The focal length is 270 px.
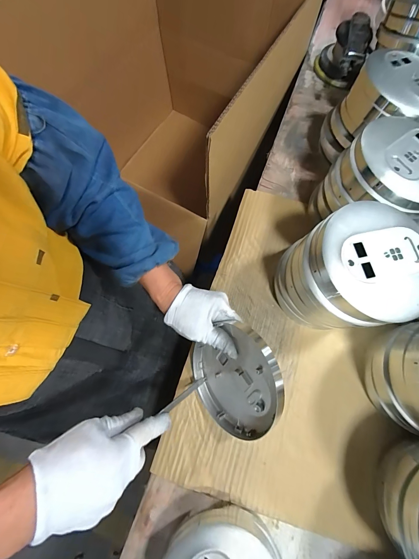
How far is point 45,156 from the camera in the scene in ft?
0.82

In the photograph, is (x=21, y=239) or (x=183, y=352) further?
(x=183, y=352)

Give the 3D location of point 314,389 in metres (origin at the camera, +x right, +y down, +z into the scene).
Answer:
(0.153, 0.155, 0.386)

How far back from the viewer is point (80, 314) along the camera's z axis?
0.33m

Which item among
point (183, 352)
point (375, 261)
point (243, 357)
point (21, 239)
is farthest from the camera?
point (183, 352)

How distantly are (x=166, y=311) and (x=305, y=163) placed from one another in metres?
0.38

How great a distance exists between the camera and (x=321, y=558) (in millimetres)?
340

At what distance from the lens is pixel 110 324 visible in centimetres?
40.2

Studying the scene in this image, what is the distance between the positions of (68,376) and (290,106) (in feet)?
2.04

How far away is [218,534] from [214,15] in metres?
0.96

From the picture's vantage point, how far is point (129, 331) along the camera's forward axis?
437 millimetres

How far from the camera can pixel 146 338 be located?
0.45m

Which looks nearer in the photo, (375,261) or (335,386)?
(375,261)

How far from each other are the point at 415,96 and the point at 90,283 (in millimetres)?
524

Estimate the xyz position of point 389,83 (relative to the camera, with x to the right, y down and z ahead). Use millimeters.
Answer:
(258, -280, 339)

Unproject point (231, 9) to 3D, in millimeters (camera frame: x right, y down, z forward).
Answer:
(52, -634, 567)

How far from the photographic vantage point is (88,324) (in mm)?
376

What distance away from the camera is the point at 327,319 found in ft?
1.08

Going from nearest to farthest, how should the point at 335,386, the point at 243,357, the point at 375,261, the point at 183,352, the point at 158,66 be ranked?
the point at 375,261 → the point at 243,357 → the point at 335,386 → the point at 183,352 → the point at 158,66

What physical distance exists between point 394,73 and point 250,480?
23.26 inches

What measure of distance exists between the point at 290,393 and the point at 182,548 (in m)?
0.20

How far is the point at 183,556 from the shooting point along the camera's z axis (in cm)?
30.1

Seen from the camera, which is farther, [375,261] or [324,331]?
[324,331]
